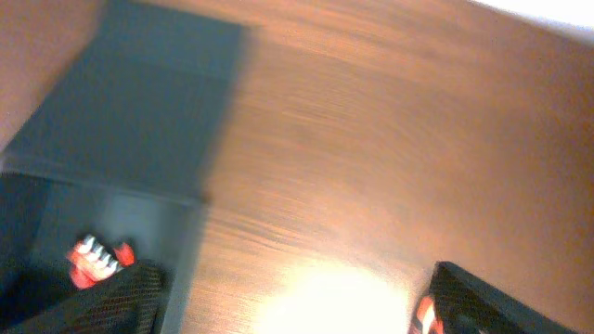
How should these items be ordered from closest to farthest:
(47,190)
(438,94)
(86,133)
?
(86,133), (47,190), (438,94)

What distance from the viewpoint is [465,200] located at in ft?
1.406

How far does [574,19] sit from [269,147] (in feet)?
1.566

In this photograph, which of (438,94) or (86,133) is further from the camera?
(438,94)

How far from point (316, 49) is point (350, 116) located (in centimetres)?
10.5

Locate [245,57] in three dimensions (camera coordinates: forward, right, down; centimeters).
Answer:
(41.1, -6.7, -14.9)

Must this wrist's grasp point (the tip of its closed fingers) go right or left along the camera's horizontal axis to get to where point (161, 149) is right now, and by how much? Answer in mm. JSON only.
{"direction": "left", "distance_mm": 148}

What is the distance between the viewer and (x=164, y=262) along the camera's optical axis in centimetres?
38.5

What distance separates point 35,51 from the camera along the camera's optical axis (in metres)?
0.385

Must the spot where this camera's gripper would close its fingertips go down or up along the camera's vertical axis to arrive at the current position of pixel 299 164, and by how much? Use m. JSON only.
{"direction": "up", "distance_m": 0.037}

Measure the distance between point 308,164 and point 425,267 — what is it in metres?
0.218

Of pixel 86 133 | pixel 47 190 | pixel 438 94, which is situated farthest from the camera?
pixel 438 94

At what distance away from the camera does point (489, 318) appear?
2.69 inches

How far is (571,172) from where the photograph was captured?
1.469 ft

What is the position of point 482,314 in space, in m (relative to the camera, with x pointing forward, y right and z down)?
(0.071, 0.045, 0.035)

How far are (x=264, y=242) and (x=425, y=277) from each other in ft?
0.750

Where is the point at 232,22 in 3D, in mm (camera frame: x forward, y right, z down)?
(412, -85, -197)

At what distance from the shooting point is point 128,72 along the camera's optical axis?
0.382 metres

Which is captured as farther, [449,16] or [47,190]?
[449,16]

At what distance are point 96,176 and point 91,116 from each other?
0.081 metres

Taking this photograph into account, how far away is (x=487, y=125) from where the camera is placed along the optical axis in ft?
1.440

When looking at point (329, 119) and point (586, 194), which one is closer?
point (329, 119)

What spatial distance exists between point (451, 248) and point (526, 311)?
16.06 inches

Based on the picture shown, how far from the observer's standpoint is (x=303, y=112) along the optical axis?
0.414 m

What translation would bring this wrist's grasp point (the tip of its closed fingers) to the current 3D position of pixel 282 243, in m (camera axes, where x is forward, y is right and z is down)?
(0.306, -0.015, 0.068)

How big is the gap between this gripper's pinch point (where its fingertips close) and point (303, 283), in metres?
0.329

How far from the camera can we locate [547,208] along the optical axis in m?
0.441
